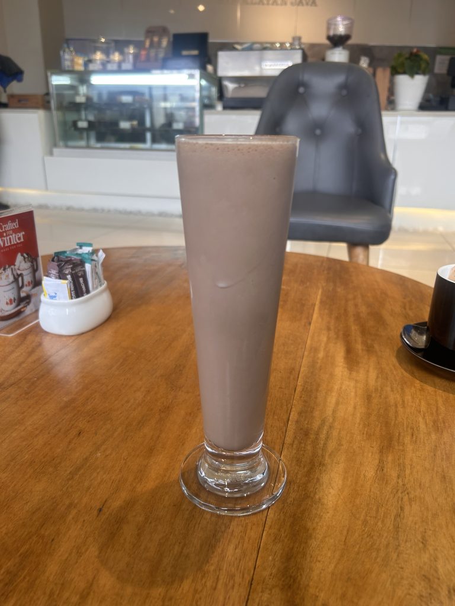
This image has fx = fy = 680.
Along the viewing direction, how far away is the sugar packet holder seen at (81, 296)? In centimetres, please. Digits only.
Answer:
78.6
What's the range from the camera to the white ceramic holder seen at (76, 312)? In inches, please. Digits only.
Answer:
30.4
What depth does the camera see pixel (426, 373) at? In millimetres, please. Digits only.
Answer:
707
